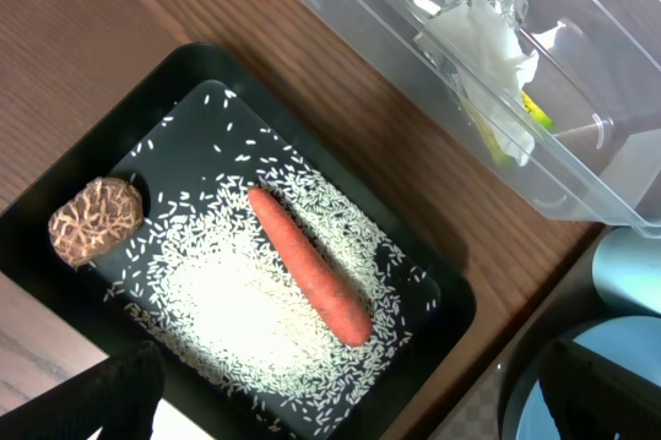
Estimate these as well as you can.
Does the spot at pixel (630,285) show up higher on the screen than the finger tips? Yes.
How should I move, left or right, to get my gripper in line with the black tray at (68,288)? My answer: left.
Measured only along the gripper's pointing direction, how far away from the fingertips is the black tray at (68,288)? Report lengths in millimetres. Something like 145 millimetres.
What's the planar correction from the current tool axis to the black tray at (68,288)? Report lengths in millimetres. Move the gripper 189 millimetres left and 85 millimetres down.
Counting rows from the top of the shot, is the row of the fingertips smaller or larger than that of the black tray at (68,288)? The row number is larger for the fingertips.
